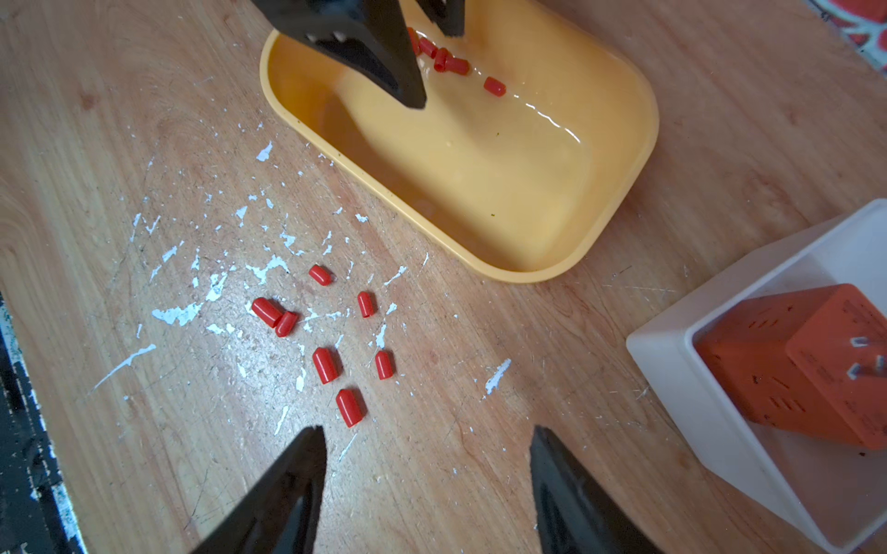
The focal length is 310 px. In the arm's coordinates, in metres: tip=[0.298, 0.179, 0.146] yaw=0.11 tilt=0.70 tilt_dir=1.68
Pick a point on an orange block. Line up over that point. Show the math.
Orange block: pixel (792, 352)
Spot straight below the gripper: (436, 392)
Offset right in the image ≈ 0.187 m
Offset up in the image ≈ 0.029 m
Image right, in the arm's axes = (cos(yaw), sin(yaw)) = (cos(0.11), sin(0.11)) = (0.994, 0.110)
Image up, in the arm's axes = (-sin(yaw), cos(yaw)) = (-0.110, 0.994)
Move = offset right × image right + offset up × image up = 0.187 × (0.994, 0.110) + 0.029 × (-0.110, 0.994) = (0.183, 0.049) m
Goal = tip + move = (0.298, 0.179) + (0.183, 0.049) = (0.481, 0.228) m
Distance to move = √(0.183² + 0.049²) = 0.189 m
Lined up already (within 0.02 m)? 0.189 ≥ 0.02, so no
